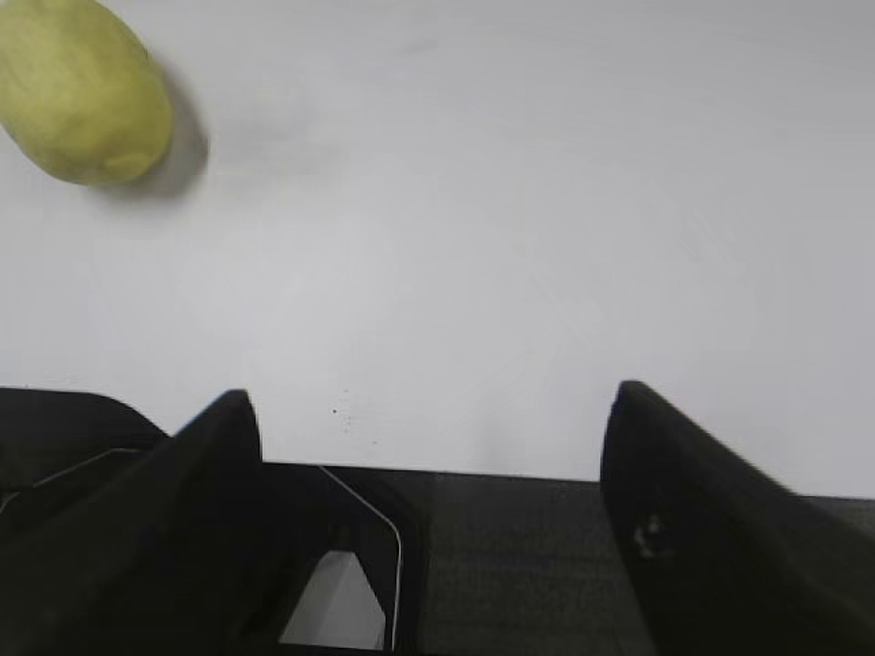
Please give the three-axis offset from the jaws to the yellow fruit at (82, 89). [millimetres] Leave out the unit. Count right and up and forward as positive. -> [-124, 42, 159]
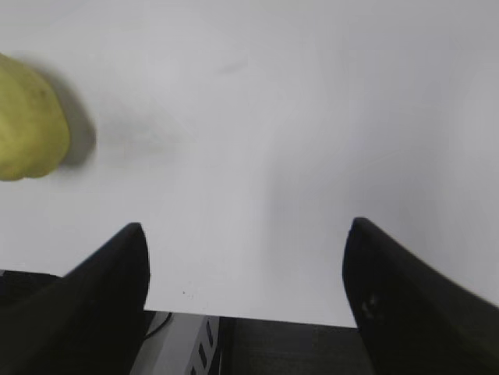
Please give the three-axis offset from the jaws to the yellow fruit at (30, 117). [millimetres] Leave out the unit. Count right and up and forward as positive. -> [-123, 11, 119]
